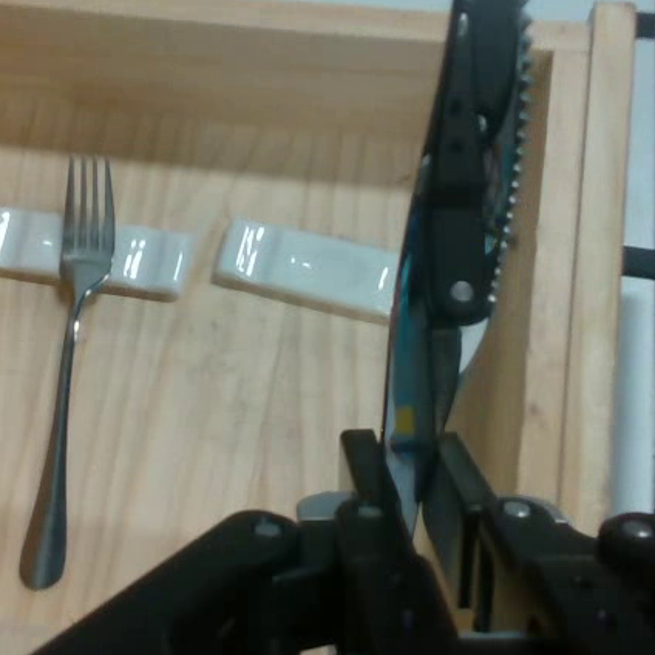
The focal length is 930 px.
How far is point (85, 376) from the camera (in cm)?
46.6
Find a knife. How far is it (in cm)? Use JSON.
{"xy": [467, 226], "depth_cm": 14.7}
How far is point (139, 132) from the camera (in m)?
0.508
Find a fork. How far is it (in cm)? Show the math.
Position in the image: (87, 252)
Endpoints: (45, 587), (97, 161)
Size in pixels = √((97 − 45)² + (587 − 161)²) = 429 px
Actual size ≈ 21.8 cm
Distance = focal length × actual size ÷ size in pixels = 930 × 21.8 ÷ 429 = 47.3 cm
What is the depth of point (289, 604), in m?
0.130
